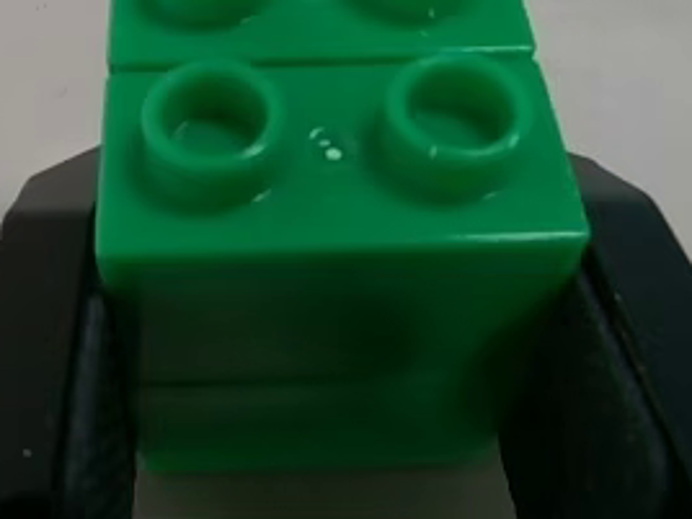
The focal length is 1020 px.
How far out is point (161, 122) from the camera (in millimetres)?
69

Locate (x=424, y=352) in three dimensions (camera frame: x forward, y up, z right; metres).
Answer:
(0.081, -0.007, 0.006)

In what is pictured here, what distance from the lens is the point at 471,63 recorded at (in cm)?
7.4

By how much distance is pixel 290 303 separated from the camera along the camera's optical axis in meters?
0.073

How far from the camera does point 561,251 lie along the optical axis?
72mm

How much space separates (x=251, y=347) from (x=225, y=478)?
0.046 ft

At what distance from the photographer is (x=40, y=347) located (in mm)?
67

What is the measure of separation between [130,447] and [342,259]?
0.093 feet

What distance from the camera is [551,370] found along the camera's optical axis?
8.1 cm

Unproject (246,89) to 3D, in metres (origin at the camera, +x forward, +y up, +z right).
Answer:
(0.071, 0.012, -0.007)

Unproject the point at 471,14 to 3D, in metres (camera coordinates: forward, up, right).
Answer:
(0.082, 0.020, 0.010)

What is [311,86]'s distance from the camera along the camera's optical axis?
7.6 cm

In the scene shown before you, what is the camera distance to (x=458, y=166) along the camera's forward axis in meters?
0.069

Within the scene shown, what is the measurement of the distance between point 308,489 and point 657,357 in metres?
0.031

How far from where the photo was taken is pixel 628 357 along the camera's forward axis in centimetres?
7.1
